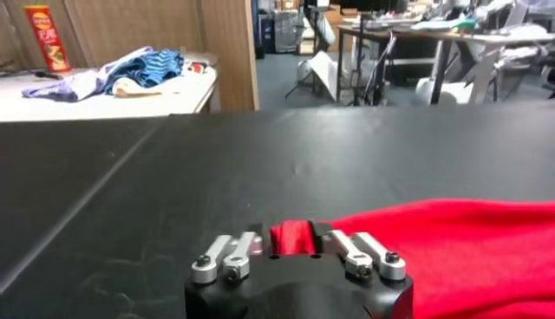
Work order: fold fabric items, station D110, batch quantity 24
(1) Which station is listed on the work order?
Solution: D110
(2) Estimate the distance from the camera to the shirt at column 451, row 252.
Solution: about 24.5 cm
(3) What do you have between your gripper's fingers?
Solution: Some red fabric.
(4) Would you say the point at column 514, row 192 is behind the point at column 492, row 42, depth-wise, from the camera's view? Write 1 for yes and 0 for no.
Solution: 0
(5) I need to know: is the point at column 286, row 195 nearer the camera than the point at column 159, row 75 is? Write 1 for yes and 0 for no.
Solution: 1
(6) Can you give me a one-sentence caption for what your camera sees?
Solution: A gripper at a dark tabletop with cloth on it, with a white table and a cluttered work area behind.
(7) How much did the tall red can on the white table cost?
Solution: I can't tell from the photo.
